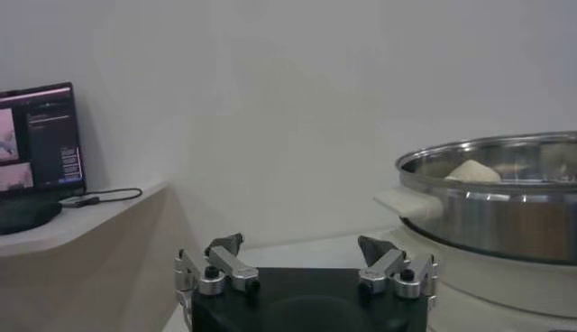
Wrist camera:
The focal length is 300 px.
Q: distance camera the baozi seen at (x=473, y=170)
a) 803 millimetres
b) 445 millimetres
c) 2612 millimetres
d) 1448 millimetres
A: b)
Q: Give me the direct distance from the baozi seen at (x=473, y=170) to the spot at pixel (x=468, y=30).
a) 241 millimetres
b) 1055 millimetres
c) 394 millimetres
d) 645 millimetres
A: c)
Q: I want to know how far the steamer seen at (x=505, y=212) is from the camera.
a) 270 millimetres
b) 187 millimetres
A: a)
